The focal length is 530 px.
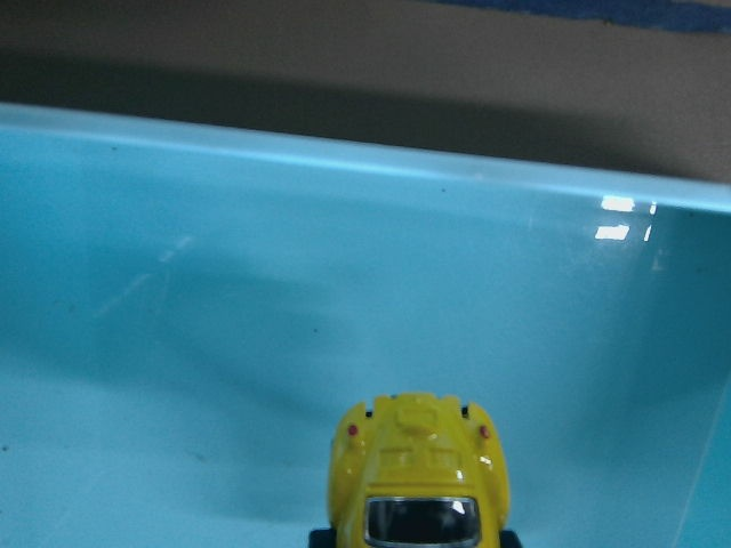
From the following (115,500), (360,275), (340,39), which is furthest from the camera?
(115,500)

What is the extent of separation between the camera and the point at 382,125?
188 millimetres

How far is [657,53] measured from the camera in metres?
0.181

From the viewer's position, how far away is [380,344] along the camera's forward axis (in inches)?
8.25

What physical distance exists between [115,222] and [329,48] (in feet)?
0.333

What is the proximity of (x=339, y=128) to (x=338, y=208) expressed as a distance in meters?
0.029

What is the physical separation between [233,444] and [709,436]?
0.198m

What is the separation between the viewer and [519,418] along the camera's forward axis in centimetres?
21.7

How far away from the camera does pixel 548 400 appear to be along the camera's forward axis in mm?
215

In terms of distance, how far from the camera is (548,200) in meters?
0.193

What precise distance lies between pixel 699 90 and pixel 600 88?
0.035 meters

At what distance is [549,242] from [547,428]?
0.258 ft

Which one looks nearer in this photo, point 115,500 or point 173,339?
point 173,339

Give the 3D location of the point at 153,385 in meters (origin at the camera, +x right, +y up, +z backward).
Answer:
(-0.087, -0.046, -0.216)

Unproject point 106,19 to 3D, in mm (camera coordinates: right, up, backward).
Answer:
(-90, 87, -181)

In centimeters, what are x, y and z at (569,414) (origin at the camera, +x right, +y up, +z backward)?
(8.3, -5.8, -21.6)

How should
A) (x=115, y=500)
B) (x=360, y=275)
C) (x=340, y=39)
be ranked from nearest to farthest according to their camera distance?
(x=340, y=39) < (x=360, y=275) < (x=115, y=500)

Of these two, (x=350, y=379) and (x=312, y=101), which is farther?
(x=350, y=379)

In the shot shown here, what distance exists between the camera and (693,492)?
0.733 ft

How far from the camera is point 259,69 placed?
18.4 cm

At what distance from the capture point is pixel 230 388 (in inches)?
8.50

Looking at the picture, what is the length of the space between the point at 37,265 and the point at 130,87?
79mm

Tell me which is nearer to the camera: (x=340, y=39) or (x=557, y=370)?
(x=340, y=39)
